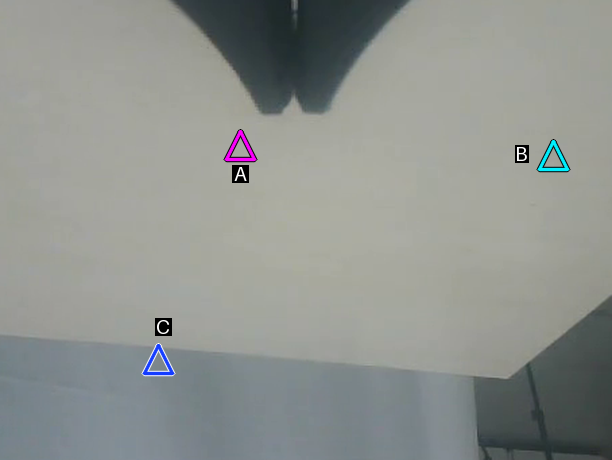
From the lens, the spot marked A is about 40.4cm away.
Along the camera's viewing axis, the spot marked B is 41.5cm out.
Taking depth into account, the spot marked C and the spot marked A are 59.5cm apart.
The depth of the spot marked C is 92.6cm.
